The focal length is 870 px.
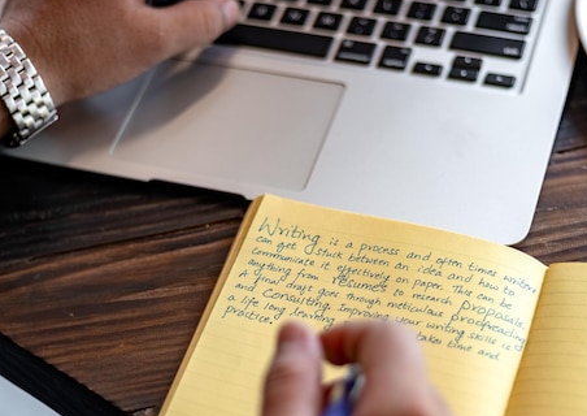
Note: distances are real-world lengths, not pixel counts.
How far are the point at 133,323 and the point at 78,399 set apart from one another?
0.20ft

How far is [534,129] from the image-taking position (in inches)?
24.5

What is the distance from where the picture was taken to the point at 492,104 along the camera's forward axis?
2.09 ft

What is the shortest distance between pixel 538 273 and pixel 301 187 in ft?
0.59

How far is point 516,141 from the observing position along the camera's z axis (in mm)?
617

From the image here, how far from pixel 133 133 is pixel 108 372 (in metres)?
0.20

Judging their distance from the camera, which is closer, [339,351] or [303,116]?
[339,351]

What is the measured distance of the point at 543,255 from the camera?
57 cm

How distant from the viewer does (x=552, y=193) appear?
0.60m

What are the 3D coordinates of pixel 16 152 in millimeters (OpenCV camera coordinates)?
(-214, -43, 685)

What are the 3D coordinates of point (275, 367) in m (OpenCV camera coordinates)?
(-0.01, 0.07, 0.37)

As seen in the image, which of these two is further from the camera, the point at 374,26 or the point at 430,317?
the point at 374,26

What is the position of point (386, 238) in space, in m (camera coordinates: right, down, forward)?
(0.06, 0.02, 0.57)

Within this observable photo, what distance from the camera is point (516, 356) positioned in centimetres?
51

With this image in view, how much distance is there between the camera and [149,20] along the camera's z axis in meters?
0.68

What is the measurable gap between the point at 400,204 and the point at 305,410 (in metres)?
0.27

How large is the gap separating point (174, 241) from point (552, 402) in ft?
0.93

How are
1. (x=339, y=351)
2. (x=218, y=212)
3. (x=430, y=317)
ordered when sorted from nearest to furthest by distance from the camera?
(x=339, y=351)
(x=430, y=317)
(x=218, y=212)

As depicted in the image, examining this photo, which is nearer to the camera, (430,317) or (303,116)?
(430,317)

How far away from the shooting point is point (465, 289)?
1.76 feet

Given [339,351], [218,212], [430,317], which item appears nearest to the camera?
[339,351]

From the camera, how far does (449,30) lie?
675 mm

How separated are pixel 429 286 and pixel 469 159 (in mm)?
114
